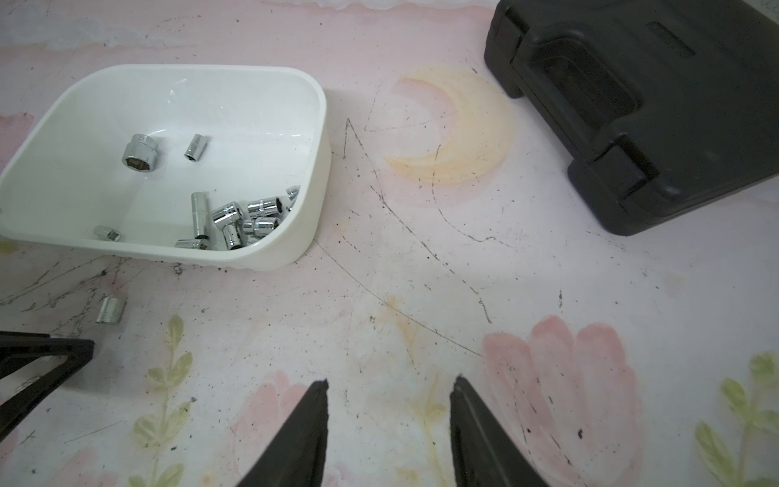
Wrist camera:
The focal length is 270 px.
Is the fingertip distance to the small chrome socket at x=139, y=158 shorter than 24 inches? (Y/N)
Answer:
Y
